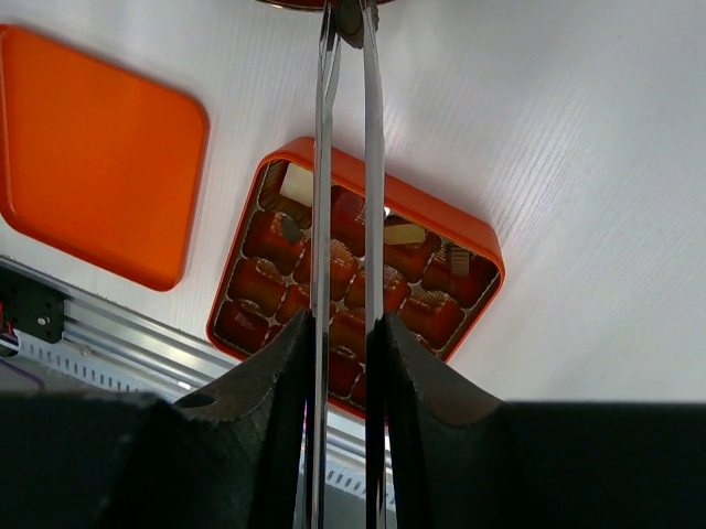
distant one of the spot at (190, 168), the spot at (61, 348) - The spot at (61, 348)
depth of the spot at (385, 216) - 31.5cm
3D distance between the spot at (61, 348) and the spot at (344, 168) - 40.9cm
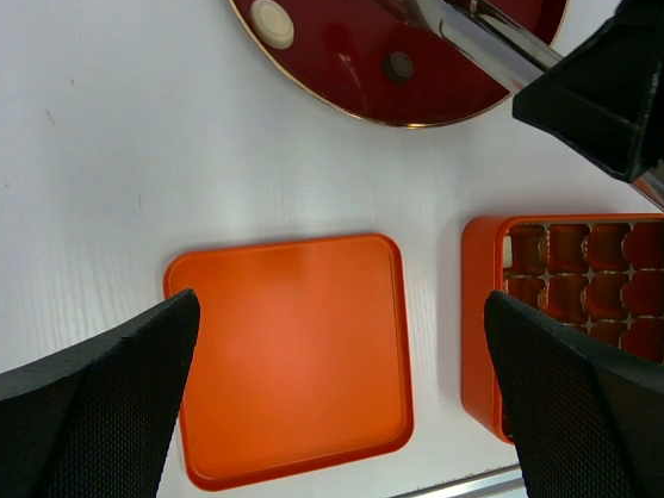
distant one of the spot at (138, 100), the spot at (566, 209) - The spot at (566, 209)
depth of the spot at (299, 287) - 37.4cm
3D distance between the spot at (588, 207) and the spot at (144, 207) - 38.8cm
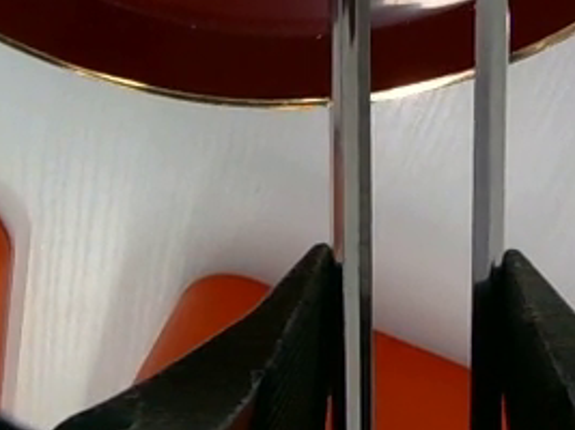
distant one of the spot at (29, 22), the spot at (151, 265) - The spot at (151, 265)
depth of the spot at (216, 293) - 29.3cm
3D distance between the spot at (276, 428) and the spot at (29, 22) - 18.9cm
